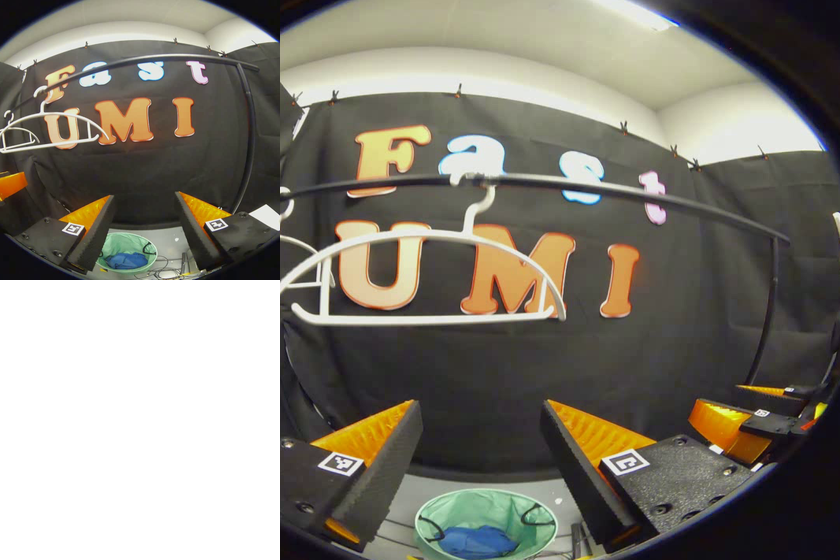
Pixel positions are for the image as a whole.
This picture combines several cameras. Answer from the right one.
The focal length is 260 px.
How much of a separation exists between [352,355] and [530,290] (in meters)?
0.671

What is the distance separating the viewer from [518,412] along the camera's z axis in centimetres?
80.0

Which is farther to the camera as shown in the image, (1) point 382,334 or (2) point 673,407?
(2) point 673,407

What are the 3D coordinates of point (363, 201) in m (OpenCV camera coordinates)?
(-0.567, -0.281, 0.552)

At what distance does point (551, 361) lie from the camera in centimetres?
80.1

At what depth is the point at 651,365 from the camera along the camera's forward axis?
0.883 metres

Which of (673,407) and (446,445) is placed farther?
(673,407)

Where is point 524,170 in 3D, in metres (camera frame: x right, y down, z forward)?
(-0.091, -0.396, 0.731)

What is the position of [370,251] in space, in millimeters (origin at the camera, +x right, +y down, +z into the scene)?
(-554, -102, 586)

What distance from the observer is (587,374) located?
0.833 m

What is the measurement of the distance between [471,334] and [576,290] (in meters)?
0.365

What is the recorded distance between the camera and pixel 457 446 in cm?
74.0

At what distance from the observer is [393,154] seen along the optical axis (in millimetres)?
577

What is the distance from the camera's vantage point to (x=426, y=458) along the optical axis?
69.5cm

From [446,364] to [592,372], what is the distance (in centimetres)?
50.6

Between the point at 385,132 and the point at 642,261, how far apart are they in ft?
3.293

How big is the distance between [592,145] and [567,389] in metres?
0.971

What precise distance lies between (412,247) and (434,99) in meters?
0.665

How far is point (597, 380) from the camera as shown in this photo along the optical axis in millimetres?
843

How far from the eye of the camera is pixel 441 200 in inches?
26.23
